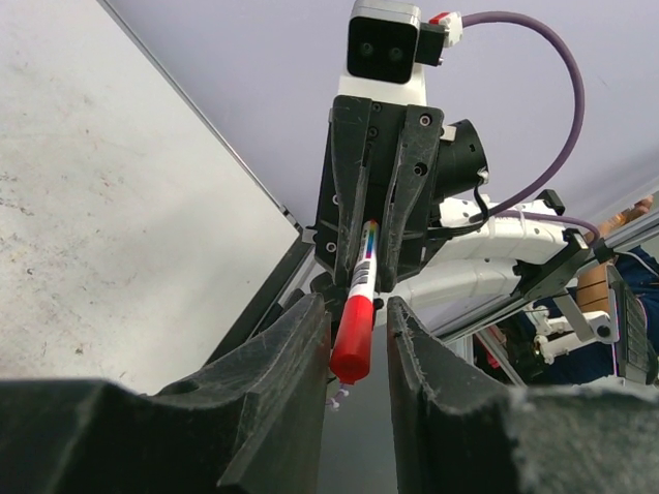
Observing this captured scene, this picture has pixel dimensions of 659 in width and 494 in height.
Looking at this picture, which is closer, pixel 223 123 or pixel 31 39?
pixel 31 39

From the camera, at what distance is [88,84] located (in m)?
0.596

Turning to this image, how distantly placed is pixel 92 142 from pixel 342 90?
1.284ft

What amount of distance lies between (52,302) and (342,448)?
1.252 feet

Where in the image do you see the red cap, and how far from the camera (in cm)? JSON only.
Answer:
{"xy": [353, 334], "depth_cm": 14.4}

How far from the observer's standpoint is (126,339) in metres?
0.448

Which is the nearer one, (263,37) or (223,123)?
(263,37)

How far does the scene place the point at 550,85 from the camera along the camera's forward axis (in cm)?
67.1

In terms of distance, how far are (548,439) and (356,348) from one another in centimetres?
10.9

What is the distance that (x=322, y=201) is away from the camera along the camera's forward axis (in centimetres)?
28.4

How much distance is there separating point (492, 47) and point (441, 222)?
0.417 meters

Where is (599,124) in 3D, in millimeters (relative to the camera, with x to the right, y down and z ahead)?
(429, -195, 673)

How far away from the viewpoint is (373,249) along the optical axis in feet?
0.711

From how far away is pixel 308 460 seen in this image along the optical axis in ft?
0.363

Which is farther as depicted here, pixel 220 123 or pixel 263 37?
pixel 220 123

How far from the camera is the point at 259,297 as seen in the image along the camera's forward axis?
2.061 feet

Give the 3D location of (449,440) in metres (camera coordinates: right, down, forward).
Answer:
(0.012, 0.020, 0.044)

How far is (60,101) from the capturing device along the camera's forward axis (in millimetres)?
544
